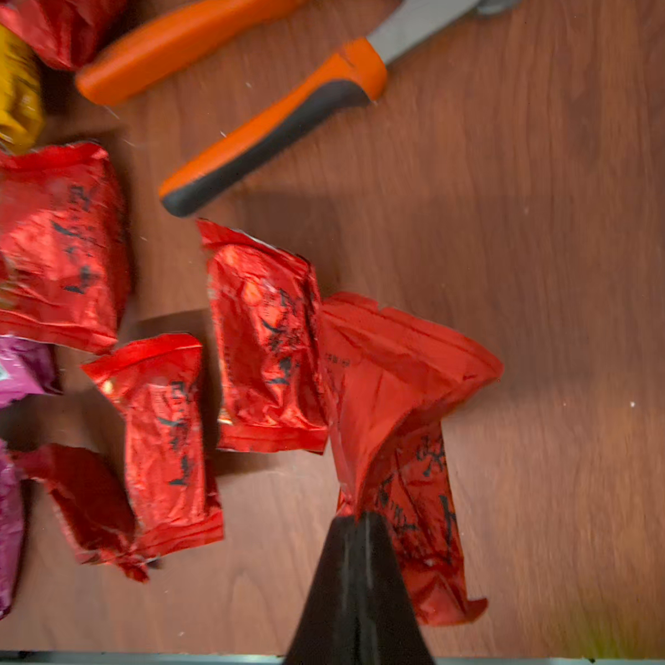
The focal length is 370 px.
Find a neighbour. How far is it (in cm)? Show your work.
Pixel: (267, 345)
Endpoints: (256, 241), (276, 451)
Size in pixels = sqrt((276 - 256)^2 + (451 - 241)^2) = 211 px
Physical size ≈ 8.6 cm
Depth = focal length * physical size / size in pixels = 370 * 8.6 / 211 = 15.1 cm
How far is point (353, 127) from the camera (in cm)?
16.1
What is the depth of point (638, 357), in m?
0.150
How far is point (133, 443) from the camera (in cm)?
16.7
